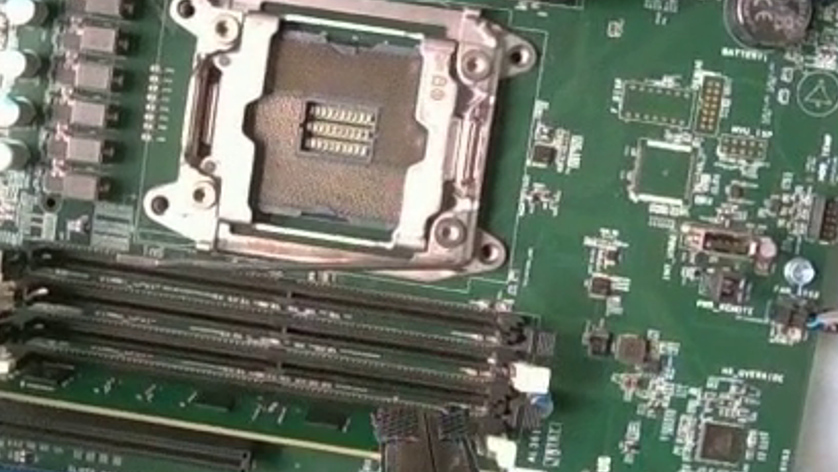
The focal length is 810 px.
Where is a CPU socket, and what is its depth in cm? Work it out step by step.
Position in the image: (337, 136)
Opposite edges: (187, 108), (487, 152)
Size in pixels = √((487 - 187)² + (152 - 108)²) = 303 px
True size ≈ 8.3 cm
Distance from the camera = focal length × true size / size in pixels = 810 × 8.3 / 303 = 22.2 cm
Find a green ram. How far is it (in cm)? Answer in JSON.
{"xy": [171, 392], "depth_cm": 21.8}
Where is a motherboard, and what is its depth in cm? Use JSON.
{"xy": [652, 171], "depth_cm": 22.5}
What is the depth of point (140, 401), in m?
0.211
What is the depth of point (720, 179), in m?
0.225
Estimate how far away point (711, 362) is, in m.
0.227
